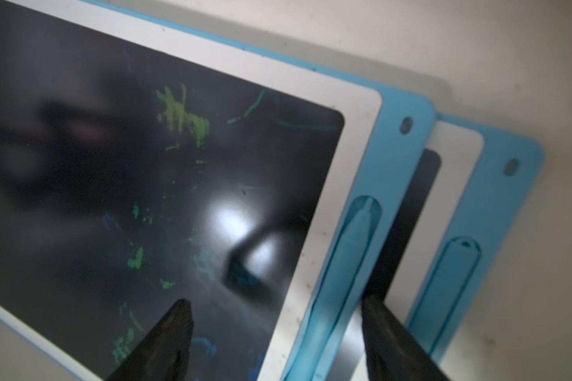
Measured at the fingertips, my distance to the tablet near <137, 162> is 0.082 metres.
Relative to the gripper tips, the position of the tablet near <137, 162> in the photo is higher.
